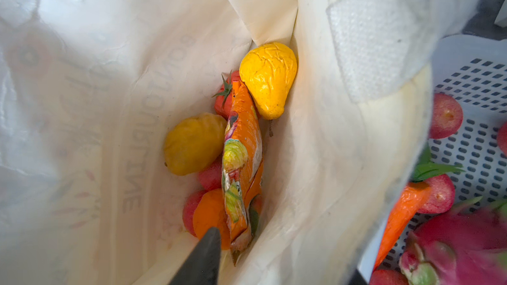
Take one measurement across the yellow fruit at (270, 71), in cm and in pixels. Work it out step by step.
True span ≈ 5.7 cm
Endpoints: (257, 47), (285, 99)
Apparent span = √((285 − 257)² + (99 − 47)²) = 59 px
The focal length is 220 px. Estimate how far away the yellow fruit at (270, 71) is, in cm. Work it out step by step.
Depth = focal length × true span ÷ apparent span = 220 × 5.7 ÷ 59 = 21.3 cm
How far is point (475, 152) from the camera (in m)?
0.29
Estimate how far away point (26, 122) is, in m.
0.17
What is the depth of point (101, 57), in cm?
17.5
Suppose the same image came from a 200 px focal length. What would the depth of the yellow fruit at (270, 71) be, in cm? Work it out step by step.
Depth = focal length × true span ÷ apparent span = 200 × 5.7 ÷ 59 = 19.3 cm
